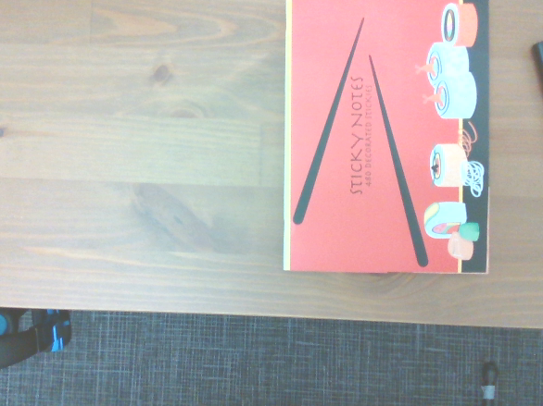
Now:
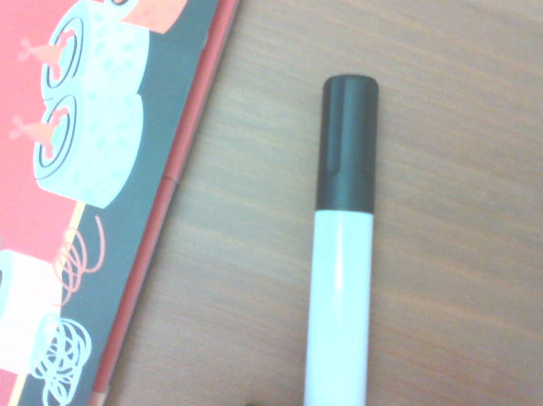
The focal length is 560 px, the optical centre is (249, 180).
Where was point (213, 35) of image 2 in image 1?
[486, 41]
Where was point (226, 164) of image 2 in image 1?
[501, 90]
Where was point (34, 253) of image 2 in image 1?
[449, 142]
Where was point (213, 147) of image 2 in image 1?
[494, 85]
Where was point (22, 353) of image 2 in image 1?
[457, 179]
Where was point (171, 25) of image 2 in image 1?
[474, 42]
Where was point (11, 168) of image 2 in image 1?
[429, 114]
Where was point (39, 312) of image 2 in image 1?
[458, 162]
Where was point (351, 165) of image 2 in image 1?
out of view
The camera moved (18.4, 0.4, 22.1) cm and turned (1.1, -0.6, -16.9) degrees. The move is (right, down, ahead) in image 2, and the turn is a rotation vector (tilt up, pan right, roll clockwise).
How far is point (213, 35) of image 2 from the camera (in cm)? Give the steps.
Same point in image 1: (486, 41)
Lens distortion: small
With the camera's turn undone = (486, 41) rotated by (-1.1, 0.6, 16.9) degrees = (521, 127)
Shift in x = 521 − 213 = 308 px
Pixels from centre = 521 − 249 = 272 px
Depth = (focal length × move right − pixels from centre × move ahead) ÷ shift = (560 × 18.4 − 272 × 22.1) ÷ 308 = (10304 − 6011.2) ÷ 308 = 4292.8 ÷ 308 = 13.9 cm
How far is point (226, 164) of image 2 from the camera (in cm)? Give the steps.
Same point in image 1: (501, 90)
Lens distortion: small
With the camera's turn undone = (501, 90) rotated by (-1.1, 0.6, 16.9) degrees = (521, 179)
Shift in x = 521 − 226 = 295 px
Pixels from centre = 521 − 249 = 272 px
Depth = (focal length × move right − pixels from centre × move ahead) ÷ shift = (560 × 18.4 − 272 × 22.1) ÷ 295 = (10304 − 6011.2) ÷ 295 = 4292.8 ÷ 295 = 14.6 cm
